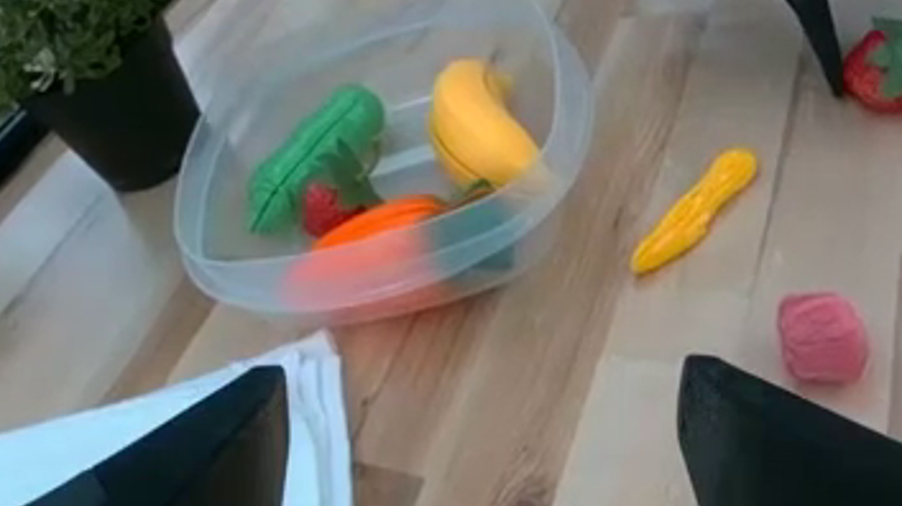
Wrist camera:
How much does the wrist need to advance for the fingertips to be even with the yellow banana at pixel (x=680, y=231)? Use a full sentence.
Along where the gripper points, the separation between its tips and the yellow banana at pixel (x=680, y=231) is 19.6 cm.
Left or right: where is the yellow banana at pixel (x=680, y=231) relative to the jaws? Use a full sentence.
From the hand's current position, the yellow banana at pixel (x=680, y=231) is to the right.
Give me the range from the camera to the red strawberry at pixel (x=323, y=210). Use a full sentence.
Measured from the camera, the red strawberry at pixel (x=323, y=210) is 35.2 cm away.
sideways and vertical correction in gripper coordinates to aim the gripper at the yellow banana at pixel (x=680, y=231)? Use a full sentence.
To line the gripper up with the yellow banana at pixel (x=680, y=231) in its own frame, it should move 9.3 cm right and 4.1 cm down.
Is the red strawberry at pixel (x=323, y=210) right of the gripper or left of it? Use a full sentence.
Horizontally, the red strawberry at pixel (x=323, y=210) is offset from the gripper to the left.
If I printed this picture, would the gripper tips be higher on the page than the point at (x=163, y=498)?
Yes.
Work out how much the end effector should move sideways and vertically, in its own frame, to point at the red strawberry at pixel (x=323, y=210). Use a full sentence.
The in-plane displacement from the gripper axis to the red strawberry at pixel (x=323, y=210) amounts to 4.4 cm left and 4.7 cm down.
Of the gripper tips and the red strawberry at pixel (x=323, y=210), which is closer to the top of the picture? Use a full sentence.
The red strawberry at pixel (x=323, y=210) is nearer the top of the picture than the gripper tips.
